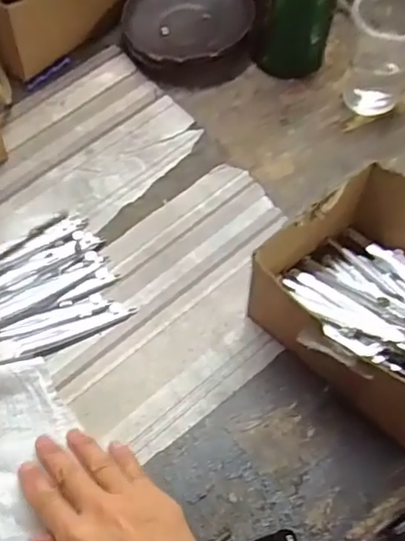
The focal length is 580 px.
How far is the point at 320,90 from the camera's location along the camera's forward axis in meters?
0.586

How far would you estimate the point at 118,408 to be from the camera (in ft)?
1.307

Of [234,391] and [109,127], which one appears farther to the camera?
[109,127]

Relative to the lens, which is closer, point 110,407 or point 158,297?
point 110,407

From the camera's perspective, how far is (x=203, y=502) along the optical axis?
1.181ft

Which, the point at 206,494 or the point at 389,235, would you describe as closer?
the point at 206,494

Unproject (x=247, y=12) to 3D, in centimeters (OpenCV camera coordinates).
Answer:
(3.6, -22.0, 59.7)

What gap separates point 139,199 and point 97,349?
0.145 metres

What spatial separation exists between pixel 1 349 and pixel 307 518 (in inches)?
9.58

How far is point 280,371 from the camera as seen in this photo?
1.360 ft

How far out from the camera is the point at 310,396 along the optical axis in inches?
15.95

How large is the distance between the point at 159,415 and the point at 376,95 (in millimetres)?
344

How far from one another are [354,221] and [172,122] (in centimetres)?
18.7

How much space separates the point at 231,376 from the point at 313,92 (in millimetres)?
293

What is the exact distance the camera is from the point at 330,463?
1.238ft

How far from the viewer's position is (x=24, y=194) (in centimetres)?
51.0

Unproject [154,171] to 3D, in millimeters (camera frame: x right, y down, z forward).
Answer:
(-43, -78, 525)

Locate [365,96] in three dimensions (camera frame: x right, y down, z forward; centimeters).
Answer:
(13.7, -14.0, 56.6)

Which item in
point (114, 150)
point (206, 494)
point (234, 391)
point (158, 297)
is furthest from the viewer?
point (114, 150)

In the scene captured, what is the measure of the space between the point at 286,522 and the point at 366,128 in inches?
13.86

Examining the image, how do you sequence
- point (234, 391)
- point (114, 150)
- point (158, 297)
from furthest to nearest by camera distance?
point (114, 150) > point (158, 297) > point (234, 391)

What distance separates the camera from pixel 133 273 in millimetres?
463

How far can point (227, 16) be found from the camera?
0.596 m
